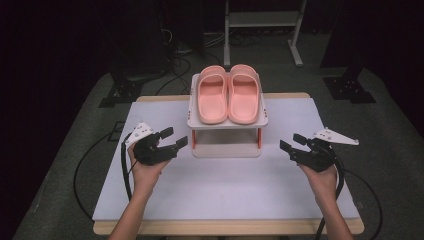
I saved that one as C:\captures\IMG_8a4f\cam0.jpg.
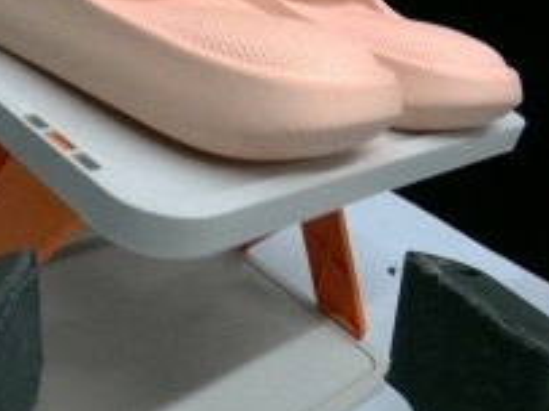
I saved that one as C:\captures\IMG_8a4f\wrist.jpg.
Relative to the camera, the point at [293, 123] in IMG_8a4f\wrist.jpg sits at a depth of 7 in.
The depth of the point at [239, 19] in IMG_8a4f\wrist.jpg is 7 in.
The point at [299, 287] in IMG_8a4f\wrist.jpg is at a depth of 18 in.
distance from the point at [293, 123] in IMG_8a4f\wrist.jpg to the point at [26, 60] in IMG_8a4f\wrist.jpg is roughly 4 in
